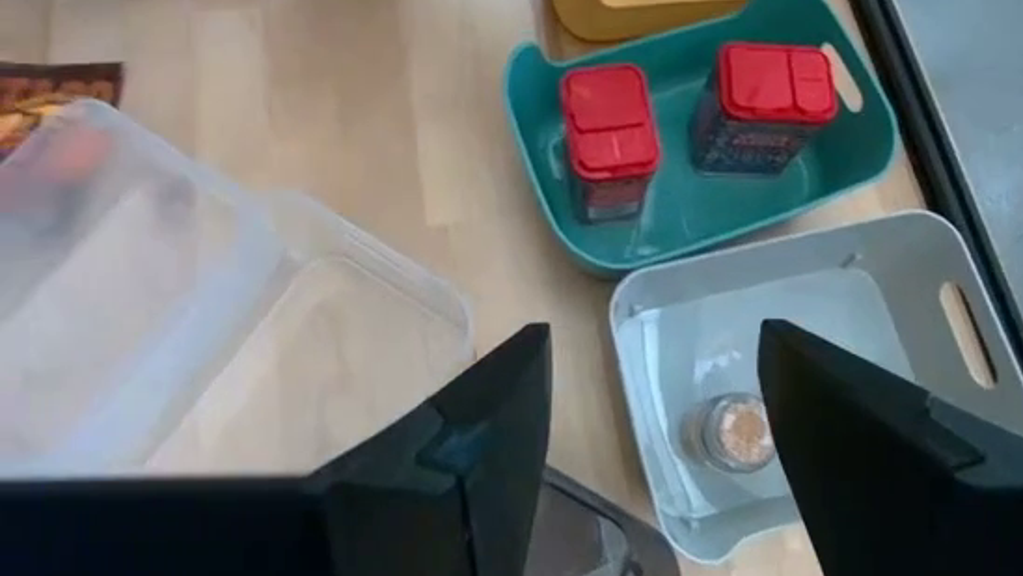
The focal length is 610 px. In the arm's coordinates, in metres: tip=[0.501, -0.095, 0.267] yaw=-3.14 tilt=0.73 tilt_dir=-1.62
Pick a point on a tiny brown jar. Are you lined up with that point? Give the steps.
Tiny brown jar: at (740, 431)
Spot straight below the gripper: (589, 444)
Offset right in the image ≈ 0.073 m
Offset up in the image ≈ 0.004 m
Image right, in the arm's axes = (cos(yaw), sin(yaw)) = (cos(-3.14), sin(-3.14)) = (-1.000, -0.002)
Image up, in the arm's axes = (-sin(yaw), cos(yaw)) = (0.002, -1.000)
Move = offset right × image right + offset up × image up = 0.073 × (-1.000, -0.002) + 0.004 × (0.002, -1.000) = (-0.073, -0.004) m
Target = tip + move = (0.501, -0.095) + (-0.073, -0.004) = (0.428, -0.099) m
Length of the move = √((-0.073)² + (-0.004)²) = 0.073 m
Lined up (within 0.02 m)? 0.073 ≥ 0.02, so no
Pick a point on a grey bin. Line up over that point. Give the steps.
Grey bin: at (969, 334)
Spot straight below the gripper: (589, 444)
Offset right in the image ≈ 0.211 m
Offset up in the image ≈ 0.058 m
Image right, in the arm's axes = (cos(yaw), sin(yaw)) = (cos(-3.14), sin(-3.14)) = (-1.000, -0.002)
Image up, in the arm's axes = (-sin(yaw), cos(yaw)) = (0.002, -1.000)
Move = offset right × image right + offset up × image up = 0.211 × (-1.000, -0.002) + 0.058 × (0.002, -1.000) = (-0.211, -0.058) m
Target = tip + move = (0.501, -0.095) + (-0.211, -0.058) = (0.290, -0.153) m
Length of the move = √((-0.211)² + (-0.058)²) = 0.219 m
Lined up already (within 0.02 m)? 0.219 ≥ 0.02, so no
